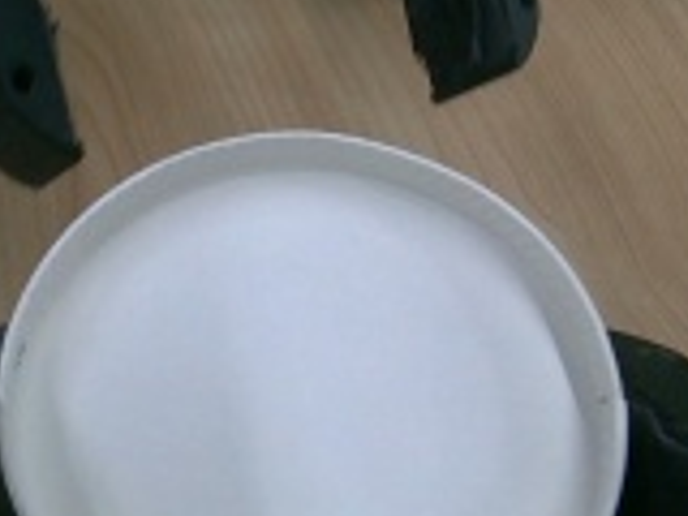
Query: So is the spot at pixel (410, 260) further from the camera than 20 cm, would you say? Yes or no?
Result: no
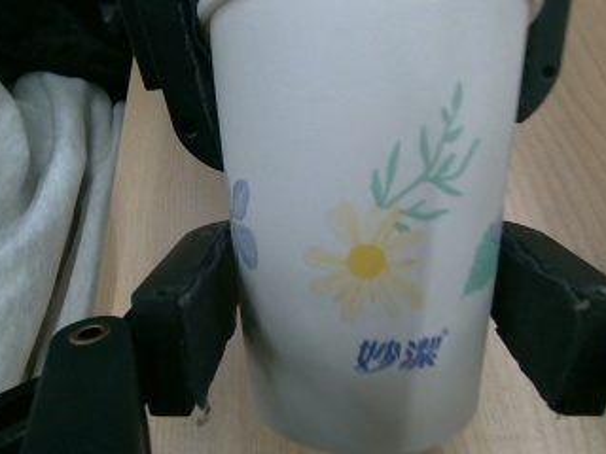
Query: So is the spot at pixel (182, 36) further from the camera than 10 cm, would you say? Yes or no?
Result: no
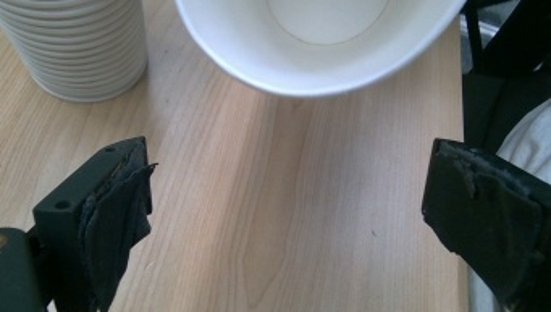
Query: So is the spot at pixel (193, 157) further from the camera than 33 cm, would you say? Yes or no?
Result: no
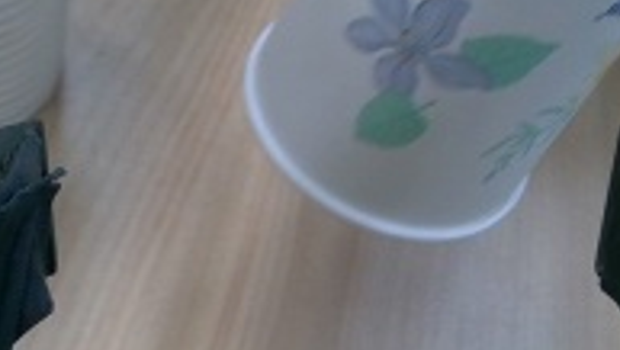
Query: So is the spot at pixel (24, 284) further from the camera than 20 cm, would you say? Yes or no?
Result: no
